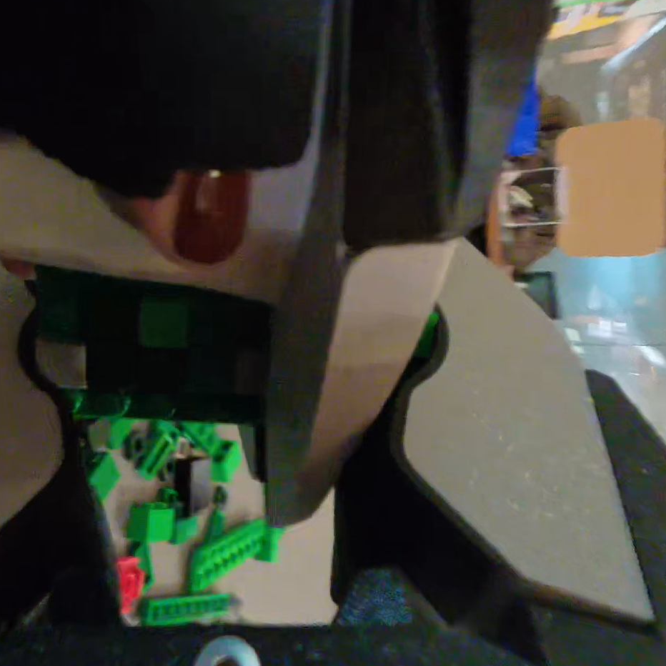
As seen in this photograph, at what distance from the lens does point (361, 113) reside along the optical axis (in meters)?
0.058

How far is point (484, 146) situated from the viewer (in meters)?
0.060

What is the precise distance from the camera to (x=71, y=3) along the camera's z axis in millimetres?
40

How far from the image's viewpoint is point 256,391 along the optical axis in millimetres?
93

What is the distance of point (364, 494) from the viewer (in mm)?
89

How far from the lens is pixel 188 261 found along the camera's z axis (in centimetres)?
6.3

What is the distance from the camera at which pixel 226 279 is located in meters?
0.073

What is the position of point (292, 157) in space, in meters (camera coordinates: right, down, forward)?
(-0.005, -0.018, 0.056)

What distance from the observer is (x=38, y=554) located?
67 mm

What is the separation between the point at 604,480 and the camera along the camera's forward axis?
3.15 inches
